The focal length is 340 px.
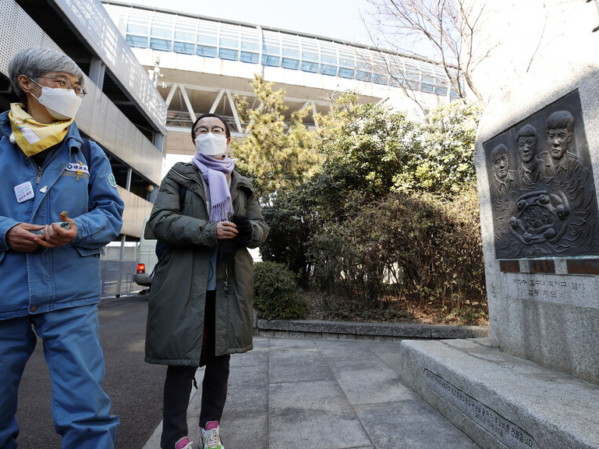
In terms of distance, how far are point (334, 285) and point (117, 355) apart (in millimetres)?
3417

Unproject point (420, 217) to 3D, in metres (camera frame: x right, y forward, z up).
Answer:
(1.96, 5.32, 0.11)

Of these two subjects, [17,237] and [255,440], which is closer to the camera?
[17,237]

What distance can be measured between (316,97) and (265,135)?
41.3 feet

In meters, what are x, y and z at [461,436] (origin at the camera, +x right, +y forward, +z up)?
(1.05, 2.10, -1.36)

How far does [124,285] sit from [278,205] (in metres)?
8.68

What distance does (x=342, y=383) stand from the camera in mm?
3136

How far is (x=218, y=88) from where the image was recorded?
20.6m

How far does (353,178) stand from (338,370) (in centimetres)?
544

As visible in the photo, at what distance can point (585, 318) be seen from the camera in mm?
2097

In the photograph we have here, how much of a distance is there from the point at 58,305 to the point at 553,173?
3.15m

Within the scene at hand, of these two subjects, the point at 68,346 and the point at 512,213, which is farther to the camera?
the point at 512,213

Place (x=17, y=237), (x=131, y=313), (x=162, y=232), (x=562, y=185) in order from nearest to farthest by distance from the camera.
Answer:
(x=17, y=237)
(x=162, y=232)
(x=562, y=185)
(x=131, y=313)

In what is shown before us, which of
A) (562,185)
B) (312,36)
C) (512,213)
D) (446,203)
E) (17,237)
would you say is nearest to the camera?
(17,237)

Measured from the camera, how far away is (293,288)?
5.63m

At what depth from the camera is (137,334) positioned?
5.89 m

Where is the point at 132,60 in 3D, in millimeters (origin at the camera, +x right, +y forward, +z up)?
(-7125, 14788, 7042)

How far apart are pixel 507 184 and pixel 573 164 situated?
669 millimetres

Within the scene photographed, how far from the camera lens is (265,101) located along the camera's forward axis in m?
11.0

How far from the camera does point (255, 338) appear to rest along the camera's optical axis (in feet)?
17.0

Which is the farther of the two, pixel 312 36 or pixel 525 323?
pixel 312 36

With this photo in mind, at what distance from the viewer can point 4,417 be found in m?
1.42

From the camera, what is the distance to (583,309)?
212cm
